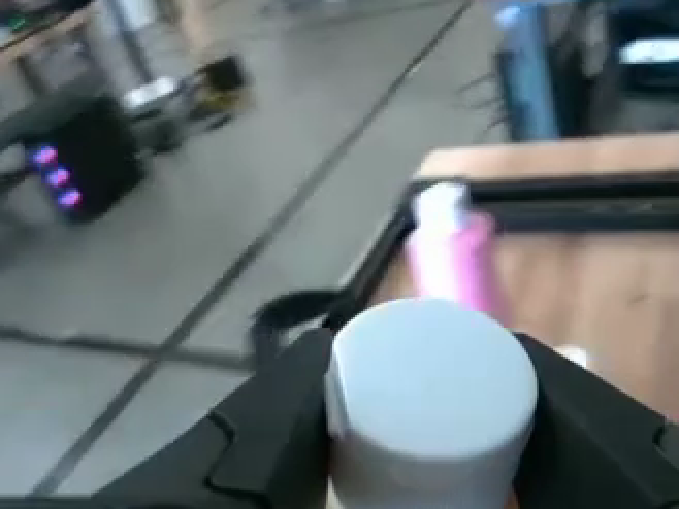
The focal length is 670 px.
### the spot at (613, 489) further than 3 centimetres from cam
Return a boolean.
True

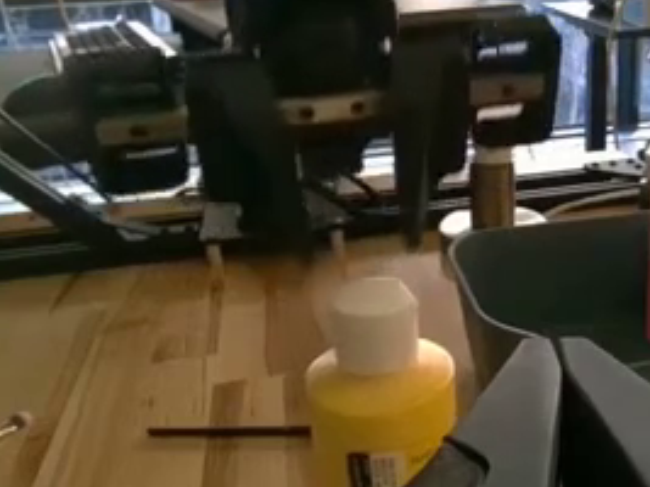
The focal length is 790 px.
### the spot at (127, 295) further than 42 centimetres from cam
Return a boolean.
True

